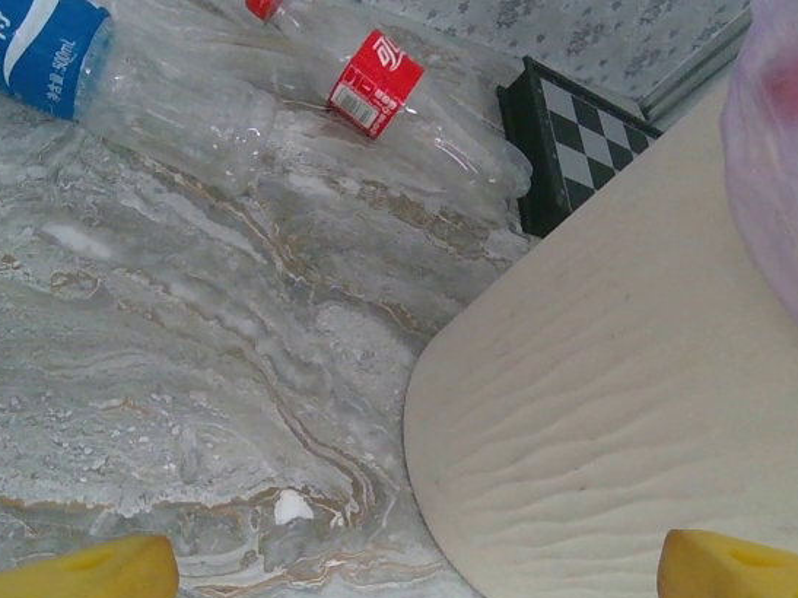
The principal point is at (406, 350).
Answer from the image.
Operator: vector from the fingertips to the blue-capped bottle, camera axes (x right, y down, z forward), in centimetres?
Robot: [-17.0, -17.8, 18.1]
